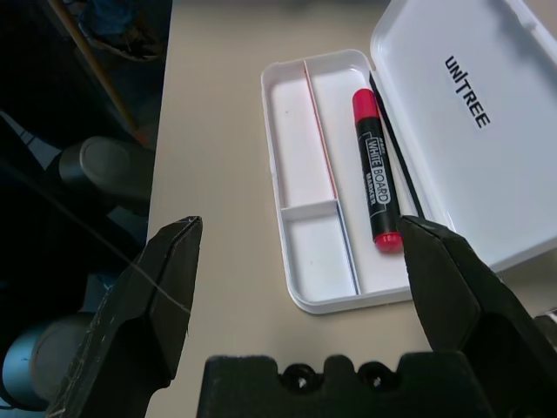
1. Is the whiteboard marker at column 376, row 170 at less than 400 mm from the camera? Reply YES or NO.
YES
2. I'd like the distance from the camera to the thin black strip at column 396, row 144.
233 mm
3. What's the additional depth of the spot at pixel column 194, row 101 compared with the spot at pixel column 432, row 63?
79 mm
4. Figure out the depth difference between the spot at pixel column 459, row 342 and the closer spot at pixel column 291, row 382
21 mm
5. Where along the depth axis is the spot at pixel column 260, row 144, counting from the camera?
259 mm
